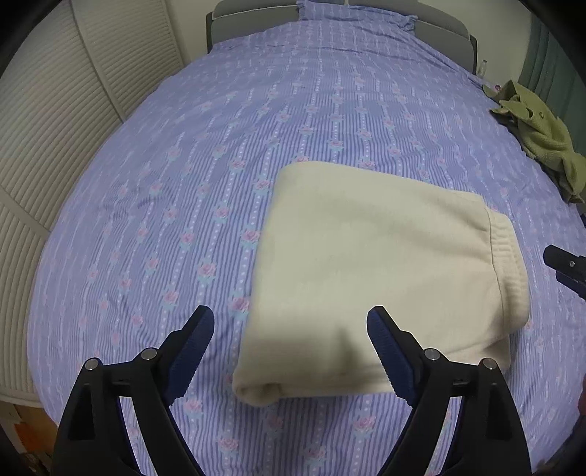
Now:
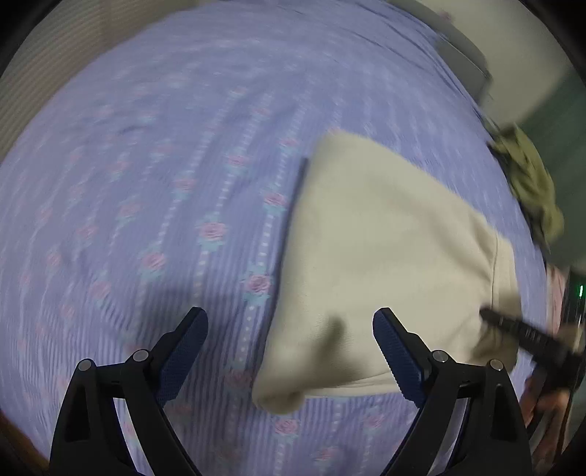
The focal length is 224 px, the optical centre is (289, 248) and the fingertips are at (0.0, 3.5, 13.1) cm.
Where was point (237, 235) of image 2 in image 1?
[224, 270]
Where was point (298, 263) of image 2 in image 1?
[258, 282]
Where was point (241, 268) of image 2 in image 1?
[226, 294]
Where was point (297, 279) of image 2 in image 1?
[259, 295]
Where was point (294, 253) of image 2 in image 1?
[258, 276]
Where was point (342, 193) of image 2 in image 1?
[293, 219]
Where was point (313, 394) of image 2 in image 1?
[294, 391]
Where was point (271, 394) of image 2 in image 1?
[247, 384]
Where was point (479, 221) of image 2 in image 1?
[462, 201]
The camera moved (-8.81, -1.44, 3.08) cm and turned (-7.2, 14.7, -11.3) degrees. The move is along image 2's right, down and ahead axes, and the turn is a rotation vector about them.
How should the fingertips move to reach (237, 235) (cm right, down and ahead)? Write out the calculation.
In image 1: (224, 270)
Lens distortion: small
With the camera's turn undone = (224, 270) rotated by (7.2, -14.7, 11.3) degrees = (155, 222)
Disparity in x = 155 − 237 = -82 px
Pixels from centre = 155 − 289 = -134 px
Depth = (focal length × move right − pixels from centre × move ahead) / disparity = (224 × (-8.81) − (-134) × 3.08) / (-82) = (-1973.44 − (-412.72)) / (-82) = -1560.72 / (-82) = 19.0 cm
Right of the camera = (x − centre x) × depth / focal length = (237 − 289) × 19.0 / 224 = -4.4 cm
Down from the camera = (y − centre y) × depth / focal length = (235 − 248) × 19.0 / 224 = -1.1 cm
From the fingertips = (right, down, depth) − fingertips = (-4.4, -1.1, 19.0) − (0.0, 3.5, 13.1) = (-4.4, -4.6, 5.9) cm
Between the fingers? no
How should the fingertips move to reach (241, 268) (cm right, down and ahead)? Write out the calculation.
In image 1: (226, 294)
Lens distortion: small
With the camera's turn undone = (226, 294) rotated by (7.2, -14.7, 11.3) degrees = (153, 248)
Disparity in x = 153 − 241 = -88 px
Pixels from centre = 153 − 289 = -136 px
Depth = (focal length × move right − pixels from centre × move ahead) / disparity = (224 × (-8.81) − (-136) × 3.08) / (-88) = (-1973.44 − (-418.88)) / (-88) = -1554.56 / (-88) = 17.7 cm
Right of the camera = (x − centre x) × depth / focal length = (241 − 289) × 17.7 / 224 = -3.8 cm
Down from the camera = (y − centre y) × depth / focal length = (268 − 248) × 17.7 / 224 = 1.6 cm
From the fingertips = (right, down, depth) − fingertips = (-3.8, 1.6, 17.7) − (0.0, 3.5, 13.1) = (-3.8, -1.9, 4.6) cm
Between the fingers? no
